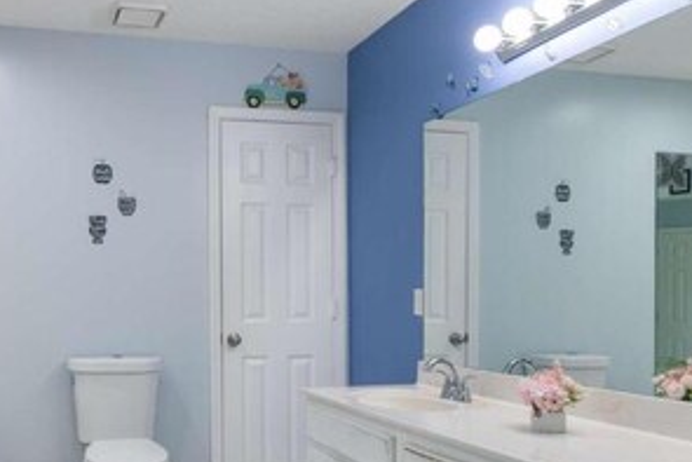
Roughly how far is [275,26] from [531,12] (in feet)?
4.28

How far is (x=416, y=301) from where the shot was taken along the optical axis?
3200 mm

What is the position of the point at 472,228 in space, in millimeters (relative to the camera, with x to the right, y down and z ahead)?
(456, -2, 2875)

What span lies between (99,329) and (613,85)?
7.70ft

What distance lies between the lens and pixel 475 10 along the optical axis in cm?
289

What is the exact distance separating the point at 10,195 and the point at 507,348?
7.40 ft

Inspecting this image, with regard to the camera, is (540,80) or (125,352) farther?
(125,352)

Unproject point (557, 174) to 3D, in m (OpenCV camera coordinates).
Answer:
(0.66, -0.18, 2.54)

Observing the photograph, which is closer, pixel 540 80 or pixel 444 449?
pixel 444 449

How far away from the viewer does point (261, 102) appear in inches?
144

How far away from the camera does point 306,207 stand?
3.77 meters

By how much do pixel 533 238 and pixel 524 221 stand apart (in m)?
0.07

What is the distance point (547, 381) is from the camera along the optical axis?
86.2 inches

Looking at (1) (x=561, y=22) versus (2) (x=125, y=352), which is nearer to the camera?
(1) (x=561, y=22)

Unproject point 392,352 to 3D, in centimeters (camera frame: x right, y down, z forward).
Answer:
(20, 57, 338)

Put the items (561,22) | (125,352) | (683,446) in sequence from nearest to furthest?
1. (683,446)
2. (561,22)
3. (125,352)

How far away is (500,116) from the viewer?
2.78 meters

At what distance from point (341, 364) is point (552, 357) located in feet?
4.78

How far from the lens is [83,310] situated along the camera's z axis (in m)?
3.26

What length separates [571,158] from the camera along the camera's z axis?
250 centimetres

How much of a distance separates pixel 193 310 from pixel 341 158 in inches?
43.9

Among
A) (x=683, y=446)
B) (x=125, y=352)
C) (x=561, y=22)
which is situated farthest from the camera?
(x=125, y=352)

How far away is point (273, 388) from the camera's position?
143 inches
